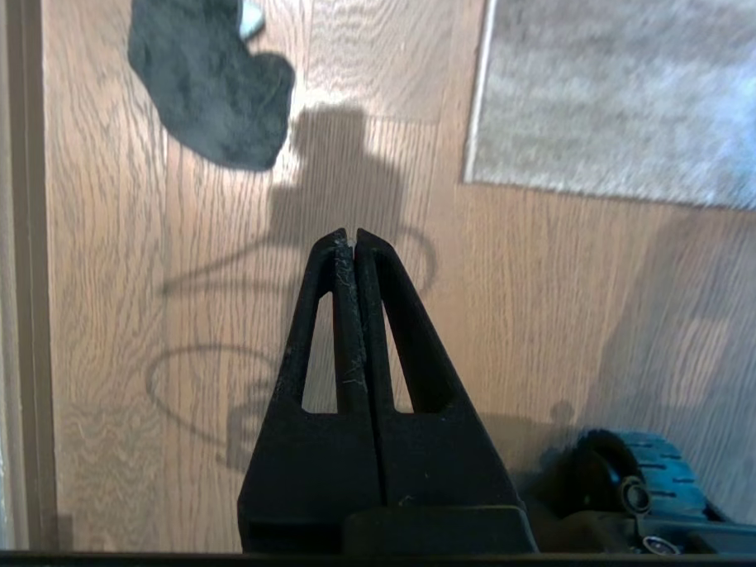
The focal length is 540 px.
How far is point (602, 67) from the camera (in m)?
0.484
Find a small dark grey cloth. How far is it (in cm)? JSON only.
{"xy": [218, 88], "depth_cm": 45.3}
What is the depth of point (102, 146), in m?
0.506
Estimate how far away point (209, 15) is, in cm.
43.0
